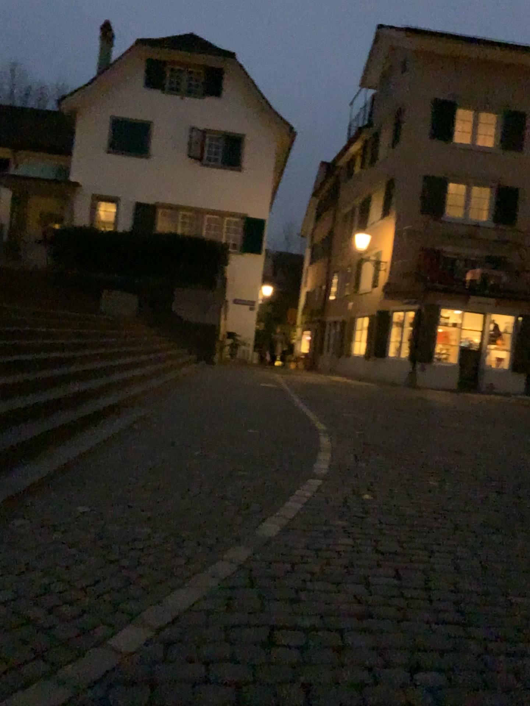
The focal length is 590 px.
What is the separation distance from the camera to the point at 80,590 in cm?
274

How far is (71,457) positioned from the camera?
15.7 ft

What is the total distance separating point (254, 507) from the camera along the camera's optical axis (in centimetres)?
432

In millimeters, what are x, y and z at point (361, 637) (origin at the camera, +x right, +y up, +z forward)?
(429, -1283, 2588)

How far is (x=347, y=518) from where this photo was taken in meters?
4.24

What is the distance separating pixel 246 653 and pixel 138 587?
0.71m

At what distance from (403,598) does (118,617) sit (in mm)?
1415

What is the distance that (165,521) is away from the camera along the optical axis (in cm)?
377

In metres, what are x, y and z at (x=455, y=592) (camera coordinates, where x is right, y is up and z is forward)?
(1.02, -1.32, 3.13)

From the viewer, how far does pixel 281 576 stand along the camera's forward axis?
3156 millimetres

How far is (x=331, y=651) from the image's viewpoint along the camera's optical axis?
8.07ft

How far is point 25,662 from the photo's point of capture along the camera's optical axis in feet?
7.17

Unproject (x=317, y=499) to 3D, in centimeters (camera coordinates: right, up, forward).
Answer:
(42, -122, 467)

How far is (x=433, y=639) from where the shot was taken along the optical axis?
2.62 metres
